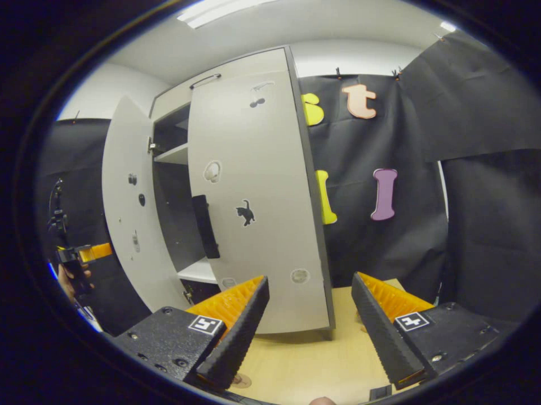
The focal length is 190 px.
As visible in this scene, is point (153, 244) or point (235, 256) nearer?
point (235, 256)

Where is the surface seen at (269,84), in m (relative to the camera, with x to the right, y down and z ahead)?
(-0.022, -0.343, 0.374)

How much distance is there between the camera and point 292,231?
0.386 metres

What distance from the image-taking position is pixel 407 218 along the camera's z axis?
74.4 centimetres

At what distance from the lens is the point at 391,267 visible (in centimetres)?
78.9

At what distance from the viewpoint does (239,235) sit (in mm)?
415

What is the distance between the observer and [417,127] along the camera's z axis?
2.162 feet

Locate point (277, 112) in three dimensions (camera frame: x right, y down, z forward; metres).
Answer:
(0.007, -0.235, 0.371)

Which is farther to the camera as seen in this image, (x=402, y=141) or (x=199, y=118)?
(x=402, y=141)

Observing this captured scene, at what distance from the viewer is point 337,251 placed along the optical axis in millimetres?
892

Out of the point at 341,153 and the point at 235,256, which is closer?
the point at 235,256

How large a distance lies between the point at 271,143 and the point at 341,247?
75.5 cm

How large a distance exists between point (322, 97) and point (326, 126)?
0.233m

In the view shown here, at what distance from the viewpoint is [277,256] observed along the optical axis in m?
0.399

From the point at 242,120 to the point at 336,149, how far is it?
1.978 feet

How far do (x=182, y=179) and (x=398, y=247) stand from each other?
112.5 cm

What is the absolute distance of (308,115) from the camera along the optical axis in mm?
861
